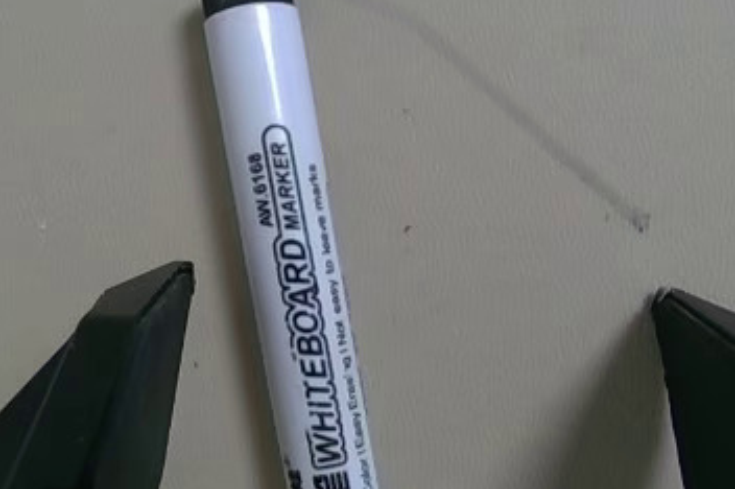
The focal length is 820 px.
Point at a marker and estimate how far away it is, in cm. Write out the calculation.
Location: (255, 40)
Edges: (254, 308), (345, 292)
Size in the image = sqrt((345 - 254)^2 + (308 - 292)^2) = 92 px
Physical size ≈ 1.4 cm
Distance from the camera = focal length * physical size / size in the image = 820 * 1.4 / 92 = 12.5 cm
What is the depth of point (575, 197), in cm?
13.1
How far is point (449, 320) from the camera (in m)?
0.132
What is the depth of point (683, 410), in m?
0.112
